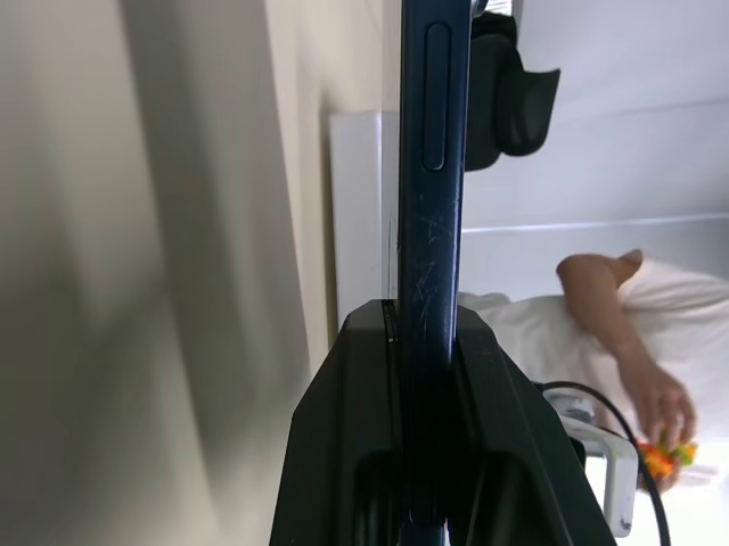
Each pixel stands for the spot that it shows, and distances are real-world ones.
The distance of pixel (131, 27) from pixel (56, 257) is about 49 mm.
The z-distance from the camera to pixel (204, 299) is 106 mm.
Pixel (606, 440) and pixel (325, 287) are 152 mm apart.
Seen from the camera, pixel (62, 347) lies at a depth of 71 mm.
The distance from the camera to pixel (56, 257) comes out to 71 mm.
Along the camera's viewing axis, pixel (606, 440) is 211 mm out.
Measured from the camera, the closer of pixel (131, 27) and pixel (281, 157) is pixel (131, 27).
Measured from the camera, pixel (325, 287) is 198 mm away.
